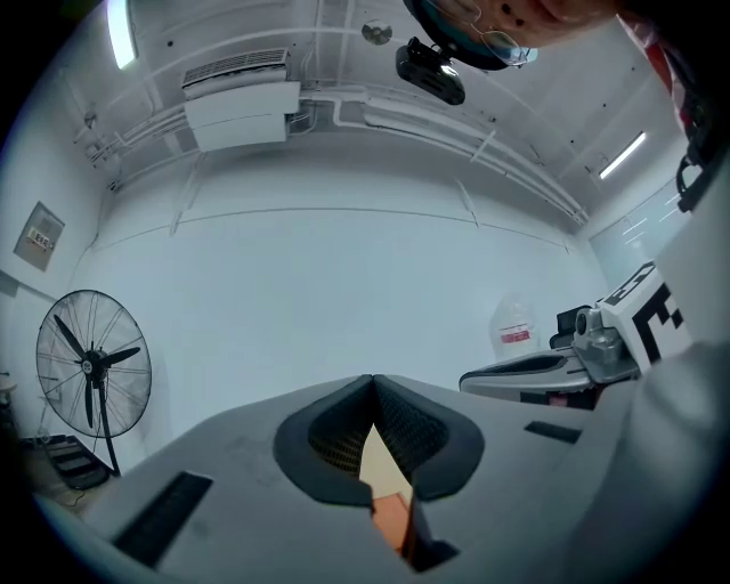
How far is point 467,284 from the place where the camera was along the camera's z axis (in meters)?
1.12

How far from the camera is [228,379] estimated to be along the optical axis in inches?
25.44

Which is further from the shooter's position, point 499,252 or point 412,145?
point 412,145

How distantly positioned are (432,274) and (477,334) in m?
0.50

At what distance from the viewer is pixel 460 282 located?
1.11m

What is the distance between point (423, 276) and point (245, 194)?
1.41 metres

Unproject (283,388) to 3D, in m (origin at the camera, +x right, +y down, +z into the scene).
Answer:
(-0.402, 0.458, 0.699)

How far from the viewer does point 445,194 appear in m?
1.45

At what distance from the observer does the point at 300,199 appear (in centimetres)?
108.9

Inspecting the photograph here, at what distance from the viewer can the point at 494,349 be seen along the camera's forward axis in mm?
989

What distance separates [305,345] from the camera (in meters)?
0.79

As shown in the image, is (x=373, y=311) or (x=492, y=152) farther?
(x=492, y=152)

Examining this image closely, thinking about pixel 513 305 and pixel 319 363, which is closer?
pixel 319 363

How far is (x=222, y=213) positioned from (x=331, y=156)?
105.6 centimetres

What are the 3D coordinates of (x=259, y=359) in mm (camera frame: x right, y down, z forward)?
(-526, 331, 716)

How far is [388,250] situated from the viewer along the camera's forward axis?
1.07m

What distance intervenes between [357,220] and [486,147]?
1.53 meters

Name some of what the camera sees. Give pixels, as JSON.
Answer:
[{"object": "container", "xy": [390, 517]}]
